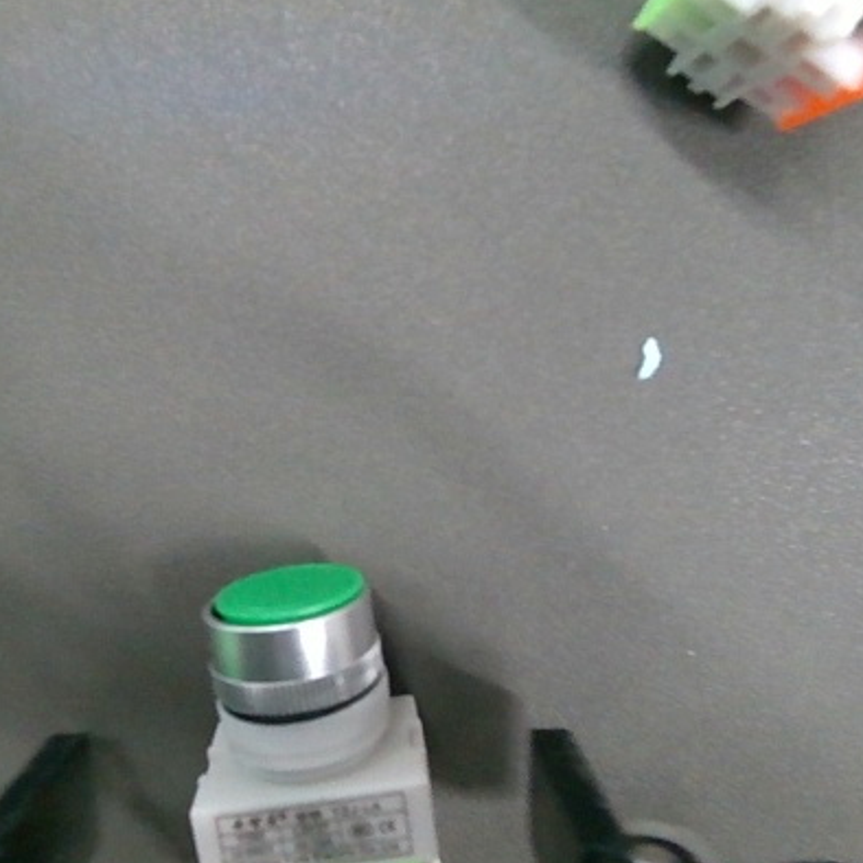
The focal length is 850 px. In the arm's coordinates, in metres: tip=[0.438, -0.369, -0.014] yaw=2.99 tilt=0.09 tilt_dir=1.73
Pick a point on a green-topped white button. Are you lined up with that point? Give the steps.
Green-topped white button: pixel (312, 758)
Where the gripper would land: (314, 796)
Offset right in the picture ≈ 0.002 m
Offset up in the picture ≈ 0.026 m
Picture right, in the arm's axes = (cos(yaw), sin(yaw)) = (cos(2.99), sin(2.99)) = (-0.989, 0.151)
Picture up, in the arm's axes = (-sin(yaw), cos(yaw)) = (-0.151, -0.989)
Move = offset right × picture right + offset up × picture up = 0.002 × (-0.989, 0.151) + 0.026 × (-0.151, -0.989) = (-0.006, -0.025) m
Goal = tip + move = (0.438, -0.369) + (-0.006, -0.025) = (0.432, -0.394) m
Length of the move = √((-0.006)² + (-0.025)²) = 0.026 m
Lined up (within 0.02 m)? 0.026 ≥ 0.02, so no
